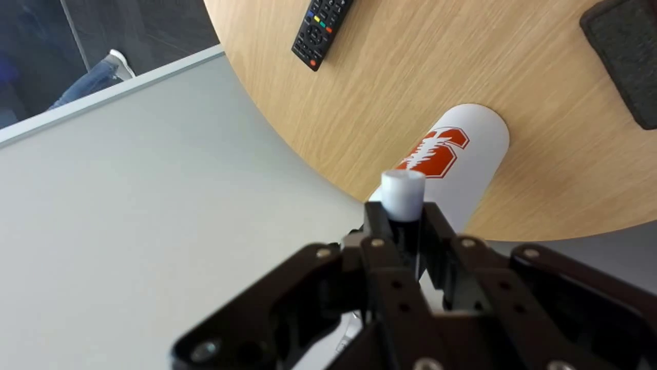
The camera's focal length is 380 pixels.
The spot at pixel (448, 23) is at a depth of 43.5 cm.
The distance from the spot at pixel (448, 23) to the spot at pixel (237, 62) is 38.3 cm.
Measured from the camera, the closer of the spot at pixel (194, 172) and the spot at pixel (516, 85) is the spot at pixel (516, 85).
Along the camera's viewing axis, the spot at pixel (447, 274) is 13.1 cm out.
